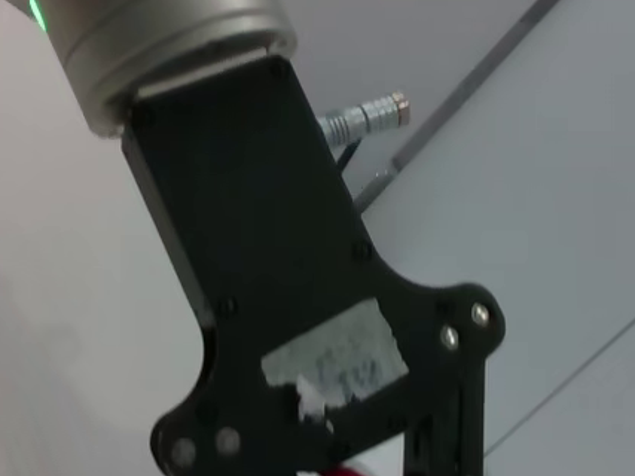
A string stretched from the surface at (21,100) to the surface at (543,3) would measure 408 millimetres.
A straight line from the surface at (457,87) to the surface at (516,37) would be 58 millimetres long.
The z-distance from the camera to the surface at (21,100) is 435 millimetres.
When the surface at (48,204) and the surface at (457,87) are compared by camera distance, the farther is the surface at (457,87).
Measured from the camera, the farther of the surface at (543,3) and the surface at (540,460) is the surface at (543,3).
Measured from the camera, the surface at (561,400) is 572 millimetres away.
The distance from the camera to the surface at (516,37) is 701 millimetres.
